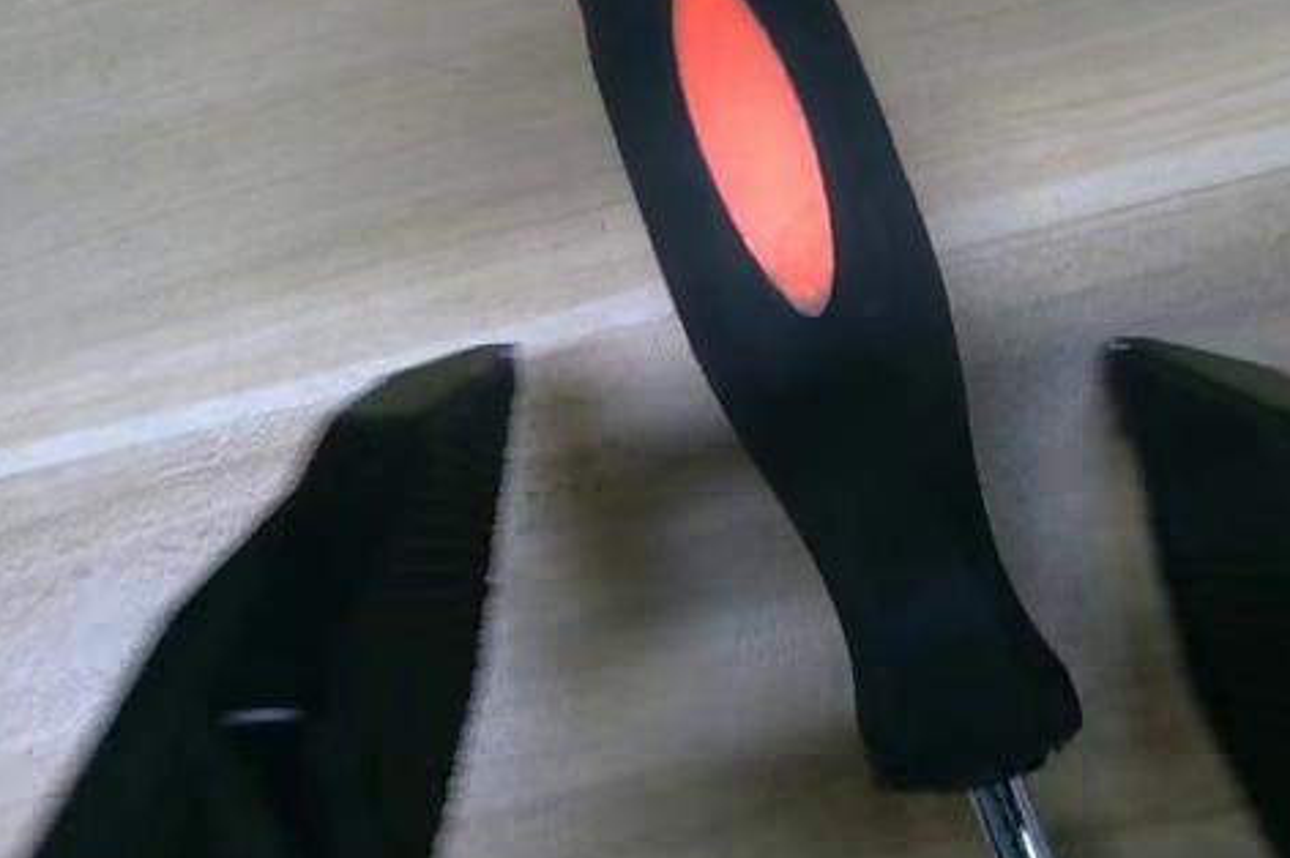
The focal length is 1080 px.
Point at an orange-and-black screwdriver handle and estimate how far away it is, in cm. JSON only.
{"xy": [752, 137], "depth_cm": 9.5}
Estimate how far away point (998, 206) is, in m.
0.111
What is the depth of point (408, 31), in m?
0.121
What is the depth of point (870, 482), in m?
0.091
